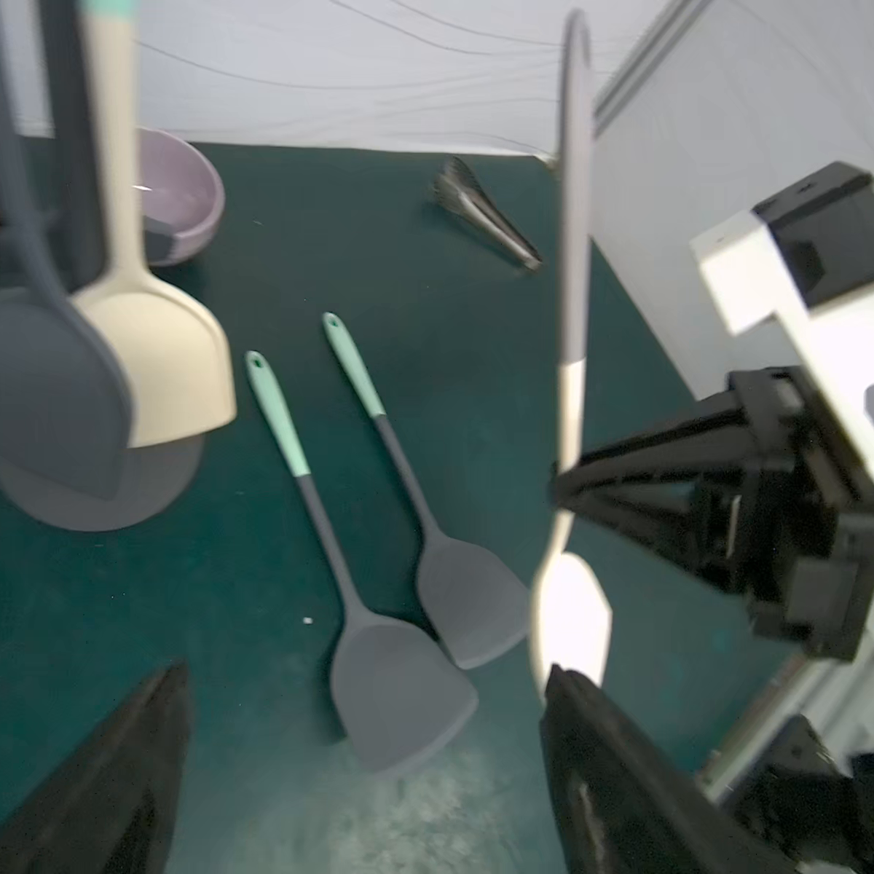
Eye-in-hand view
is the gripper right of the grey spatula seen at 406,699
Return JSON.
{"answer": false}
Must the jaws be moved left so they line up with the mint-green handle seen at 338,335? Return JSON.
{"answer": true}
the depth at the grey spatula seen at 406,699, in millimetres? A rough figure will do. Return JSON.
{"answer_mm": 340}
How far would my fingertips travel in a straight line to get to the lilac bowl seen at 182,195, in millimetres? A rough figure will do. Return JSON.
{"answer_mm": 443}
